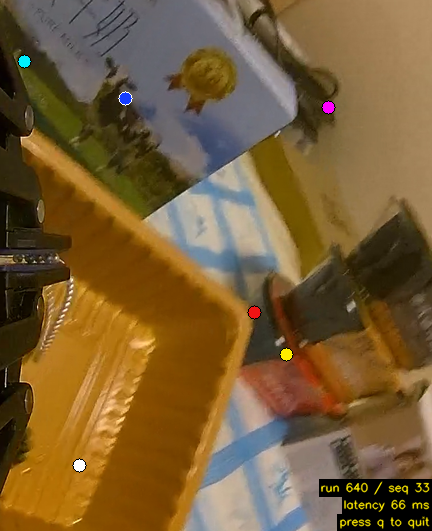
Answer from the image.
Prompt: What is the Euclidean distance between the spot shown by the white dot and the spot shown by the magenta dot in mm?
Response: About 1052 millimetres.

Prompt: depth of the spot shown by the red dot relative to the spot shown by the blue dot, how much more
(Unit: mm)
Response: by 121 millimetres

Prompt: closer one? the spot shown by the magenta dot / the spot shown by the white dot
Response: Looks like the spot shown by the white dot.

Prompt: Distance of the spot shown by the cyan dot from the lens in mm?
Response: The spot shown by the cyan dot sits about 324 millimetres away.

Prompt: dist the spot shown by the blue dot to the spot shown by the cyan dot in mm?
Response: It comes to 103 millimetres.

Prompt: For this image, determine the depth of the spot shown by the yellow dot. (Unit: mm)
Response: Somewhere near 437 millimetres.

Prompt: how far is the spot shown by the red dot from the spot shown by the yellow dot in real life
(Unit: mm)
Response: 57 millimetres

